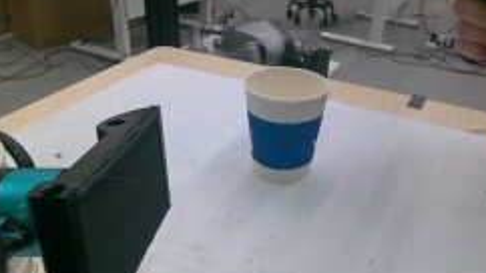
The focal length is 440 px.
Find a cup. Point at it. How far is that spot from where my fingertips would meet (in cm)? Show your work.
Where the fingertips would meet: pixel (330, 155), depth ≈ 11.4 cm
Cup: pixel (286, 157), depth ≈ 39.9 cm
Forward = object depth − fingertip depth = 39.9 − 11.4 = 28.5 cm
Right of the fingertips ≈ -1.7 cm
Down from the fingertips ≈ 2.1 cm
Total distance = √(forward² + right² + down²) = √(28.5² + (-1.7)² + 2.1²) = 28.6 cm
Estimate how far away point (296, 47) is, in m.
2.149
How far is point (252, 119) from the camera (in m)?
0.395
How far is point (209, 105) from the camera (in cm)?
55.1
